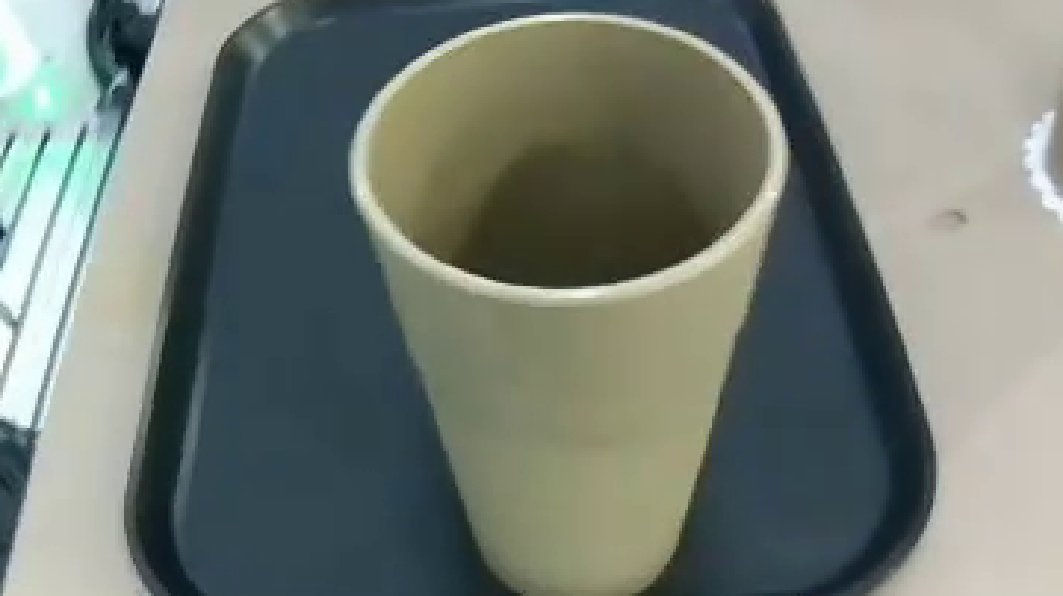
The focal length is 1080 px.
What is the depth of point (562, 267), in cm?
29.5
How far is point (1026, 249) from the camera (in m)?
0.38
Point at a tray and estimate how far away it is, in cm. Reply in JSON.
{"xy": [293, 508], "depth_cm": 34.9}
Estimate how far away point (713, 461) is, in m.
0.34
